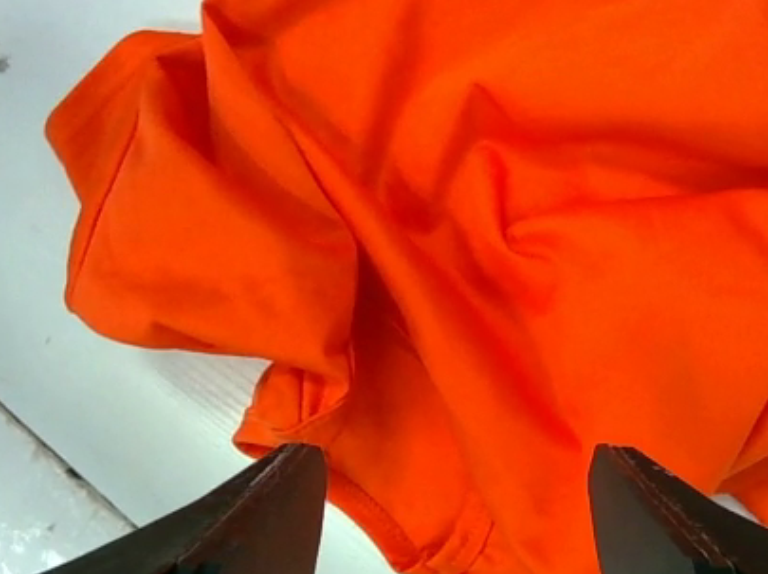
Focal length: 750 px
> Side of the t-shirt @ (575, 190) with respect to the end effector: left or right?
right
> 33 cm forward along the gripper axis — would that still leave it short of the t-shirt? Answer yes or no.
no
